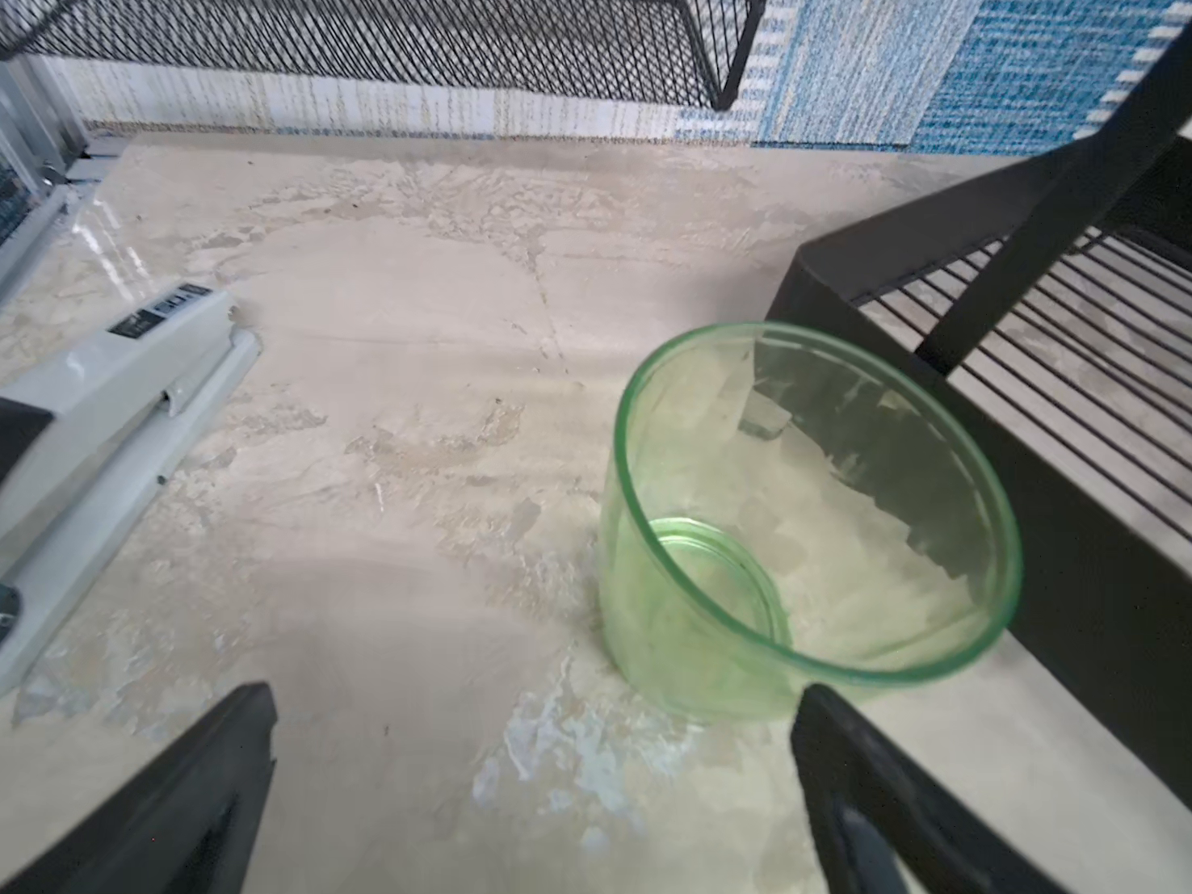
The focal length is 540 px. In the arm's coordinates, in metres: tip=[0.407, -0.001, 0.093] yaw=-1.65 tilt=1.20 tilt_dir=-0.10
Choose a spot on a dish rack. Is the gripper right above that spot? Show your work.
Dish rack: pixel (1103, 295)
Where the gripper would land: (520, 794)
Offset right in the image ≈ 0.316 m
Offset up in the image ≈ 0.216 m
Image right, in the arm's axes = (cos(yaw), sin(yaw)) = (cos(-1.65), sin(-1.65)) = (-0.079, -0.997)
Image up, in the arm's axes = (-sin(yaw), cos(yaw)) = (0.997, -0.079)
Move = offset right × image right + offset up × image up = 0.316 × (-0.079, -0.997) + 0.216 × (0.997, -0.079) = (0.190, -0.332) m
New position = tip + move = (0.407, -0.001) + (0.190, -0.332) = (0.597, -0.333) m
Length of the move = √(0.190² + (-0.332)²) = 0.383 m
Lined up (within 0.02 m)? 0.383 ≥ 0.02, so no
